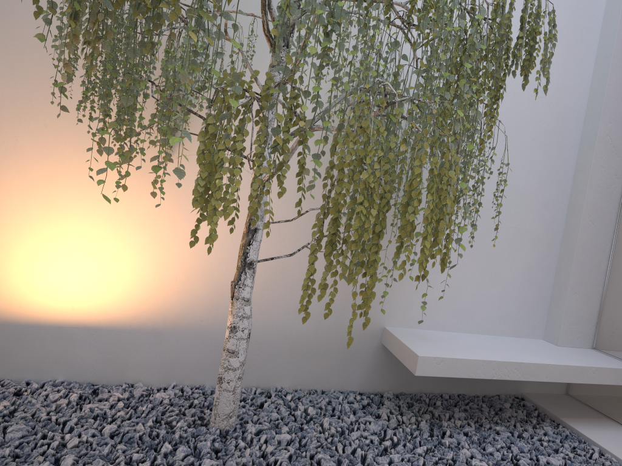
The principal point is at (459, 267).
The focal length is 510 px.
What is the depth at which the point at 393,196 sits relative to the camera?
10.1 feet

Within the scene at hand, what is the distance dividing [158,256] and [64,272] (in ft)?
1.36

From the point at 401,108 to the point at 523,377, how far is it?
1.65 metres

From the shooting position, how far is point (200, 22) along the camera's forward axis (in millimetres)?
1571

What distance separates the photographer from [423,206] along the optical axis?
125 inches

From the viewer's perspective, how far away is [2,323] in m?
2.44

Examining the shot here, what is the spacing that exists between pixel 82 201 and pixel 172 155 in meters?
0.47

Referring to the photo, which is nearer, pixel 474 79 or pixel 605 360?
pixel 474 79

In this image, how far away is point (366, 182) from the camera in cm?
141

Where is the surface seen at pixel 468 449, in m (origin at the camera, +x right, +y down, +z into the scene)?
(0.08, 0.90, 2.51)

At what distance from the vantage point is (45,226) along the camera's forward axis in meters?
2.46

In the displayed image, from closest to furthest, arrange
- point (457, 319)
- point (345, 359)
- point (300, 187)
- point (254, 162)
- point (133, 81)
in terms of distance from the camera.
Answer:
point (254, 162), point (300, 187), point (133, 81), point (345, 359), point (457, 319)

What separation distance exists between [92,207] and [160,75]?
0.73 meters

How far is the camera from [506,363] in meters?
2.73

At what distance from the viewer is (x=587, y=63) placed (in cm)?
350

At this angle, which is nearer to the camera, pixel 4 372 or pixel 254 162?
pixel 254 162

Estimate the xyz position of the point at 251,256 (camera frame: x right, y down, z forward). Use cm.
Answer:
(-92, -5, 231)

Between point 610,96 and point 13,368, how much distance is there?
3643mm

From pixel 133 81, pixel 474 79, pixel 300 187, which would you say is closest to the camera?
pixel 300 187

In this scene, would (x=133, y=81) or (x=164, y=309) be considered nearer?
(x=133, y=81)

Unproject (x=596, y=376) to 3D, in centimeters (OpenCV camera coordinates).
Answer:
(84, 63, 297)

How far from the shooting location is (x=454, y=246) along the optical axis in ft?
10.8

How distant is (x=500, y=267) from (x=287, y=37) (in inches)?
74.4
